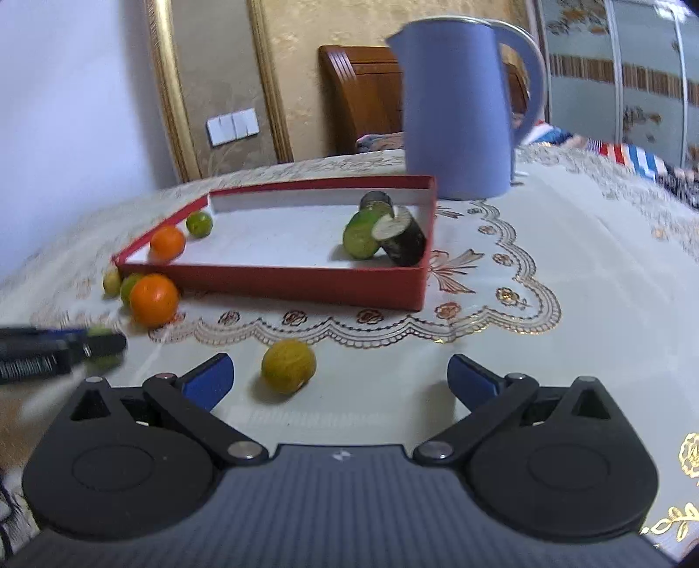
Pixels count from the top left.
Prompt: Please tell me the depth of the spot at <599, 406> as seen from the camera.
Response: 6.1 cm

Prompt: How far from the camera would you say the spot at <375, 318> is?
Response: 21.5 cm

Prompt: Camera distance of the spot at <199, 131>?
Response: 90.2 cm

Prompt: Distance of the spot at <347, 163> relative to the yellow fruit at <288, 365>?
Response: 50.4 cm

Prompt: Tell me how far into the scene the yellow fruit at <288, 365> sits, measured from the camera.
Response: 16.3 cm

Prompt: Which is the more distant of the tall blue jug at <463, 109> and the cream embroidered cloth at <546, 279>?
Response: The tall blue jug

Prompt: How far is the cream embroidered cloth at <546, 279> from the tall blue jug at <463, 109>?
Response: 22.5 cm

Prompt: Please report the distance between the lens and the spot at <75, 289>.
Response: 32.7 cm

